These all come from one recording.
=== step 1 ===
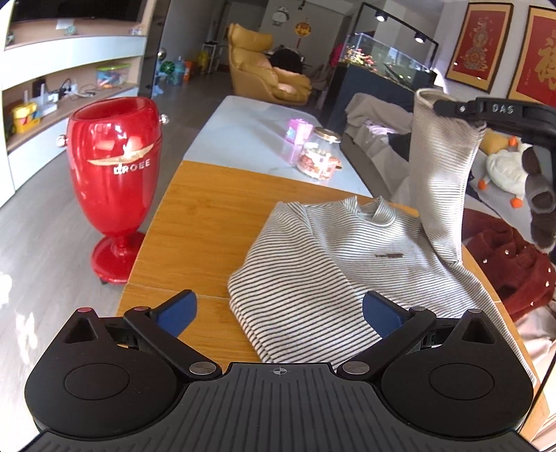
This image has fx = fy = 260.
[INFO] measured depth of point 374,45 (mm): 1875
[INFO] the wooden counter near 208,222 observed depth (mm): 304
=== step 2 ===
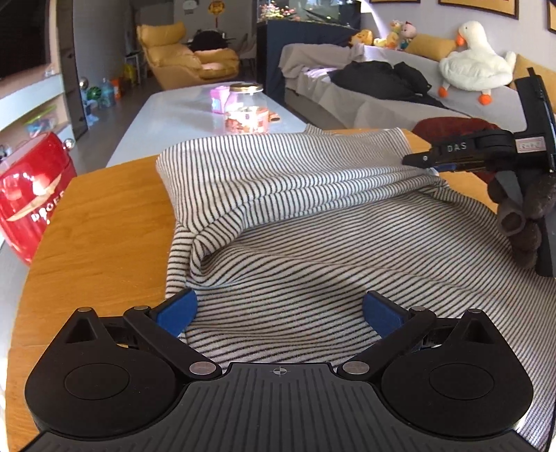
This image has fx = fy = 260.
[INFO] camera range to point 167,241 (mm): 197
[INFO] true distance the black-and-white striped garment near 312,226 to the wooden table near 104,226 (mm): 192
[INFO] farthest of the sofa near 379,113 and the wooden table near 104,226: sofa
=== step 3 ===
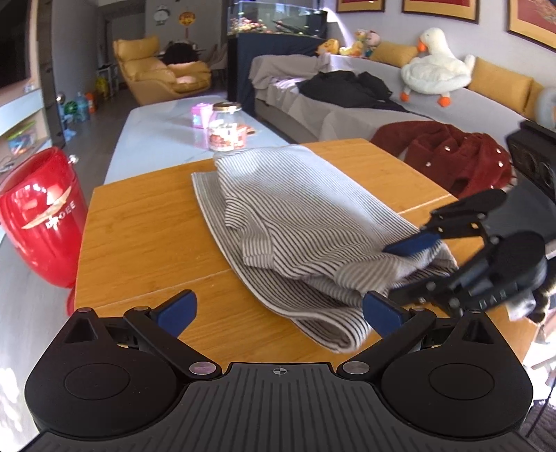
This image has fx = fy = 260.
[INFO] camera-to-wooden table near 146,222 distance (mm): 300
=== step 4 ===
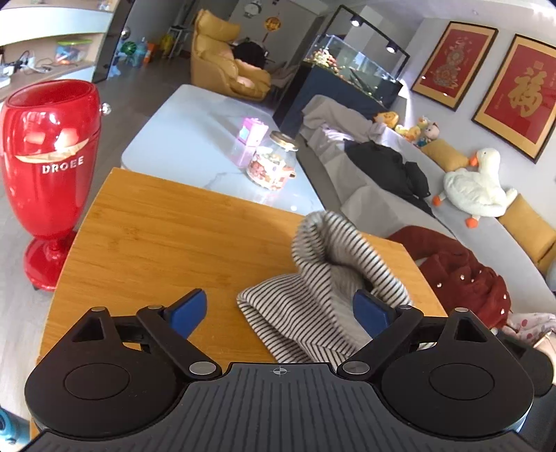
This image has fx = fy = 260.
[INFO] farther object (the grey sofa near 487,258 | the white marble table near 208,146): grey sofa
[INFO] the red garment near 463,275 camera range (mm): 735
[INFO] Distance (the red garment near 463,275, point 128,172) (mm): 976
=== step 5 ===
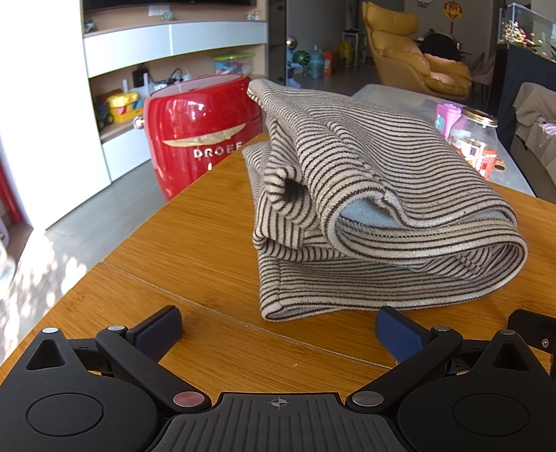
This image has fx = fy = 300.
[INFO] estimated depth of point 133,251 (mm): 198
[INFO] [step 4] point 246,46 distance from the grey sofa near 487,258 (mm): 3648
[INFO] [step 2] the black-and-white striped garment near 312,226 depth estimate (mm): 190
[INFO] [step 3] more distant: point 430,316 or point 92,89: point 92,89
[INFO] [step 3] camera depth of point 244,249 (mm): 245
